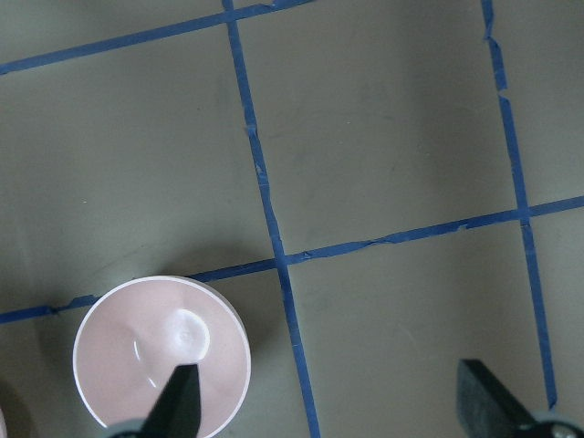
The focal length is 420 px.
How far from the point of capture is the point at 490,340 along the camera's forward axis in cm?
41.1

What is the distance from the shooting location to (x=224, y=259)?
414 mm

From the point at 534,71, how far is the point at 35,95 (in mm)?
476

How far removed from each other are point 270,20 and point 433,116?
17.8 cm

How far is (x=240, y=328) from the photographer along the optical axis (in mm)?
345

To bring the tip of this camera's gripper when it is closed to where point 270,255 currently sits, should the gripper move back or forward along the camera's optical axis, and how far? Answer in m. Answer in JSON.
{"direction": "forward", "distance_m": 0.252}

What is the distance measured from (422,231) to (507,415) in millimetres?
304

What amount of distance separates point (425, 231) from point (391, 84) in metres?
0.143

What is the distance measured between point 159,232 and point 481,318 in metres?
0.325

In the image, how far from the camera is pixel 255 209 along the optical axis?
1.341 ft

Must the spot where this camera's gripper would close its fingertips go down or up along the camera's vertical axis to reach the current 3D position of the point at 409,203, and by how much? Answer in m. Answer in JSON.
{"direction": "up", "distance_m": 0.072}

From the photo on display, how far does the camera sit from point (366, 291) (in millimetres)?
411

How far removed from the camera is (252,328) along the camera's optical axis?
1.371ft

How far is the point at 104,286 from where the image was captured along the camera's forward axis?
419 millimetres

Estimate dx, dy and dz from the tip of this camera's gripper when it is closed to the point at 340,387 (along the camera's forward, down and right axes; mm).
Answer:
(259, 110, 32)

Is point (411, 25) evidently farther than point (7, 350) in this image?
No

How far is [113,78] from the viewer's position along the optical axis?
40.3 cm

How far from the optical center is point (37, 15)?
401 millimetres

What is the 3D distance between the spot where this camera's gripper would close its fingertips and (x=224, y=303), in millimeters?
199

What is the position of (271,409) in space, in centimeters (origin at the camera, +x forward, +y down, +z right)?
(42.3, 19.4, -2.6)

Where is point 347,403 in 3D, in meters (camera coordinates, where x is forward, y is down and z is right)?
(0.420, 0.187, 0.050)

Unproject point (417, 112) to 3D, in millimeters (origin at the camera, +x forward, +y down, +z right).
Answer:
(398, -98, 113)

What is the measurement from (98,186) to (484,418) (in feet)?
1.282

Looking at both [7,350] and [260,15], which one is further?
[7,350]
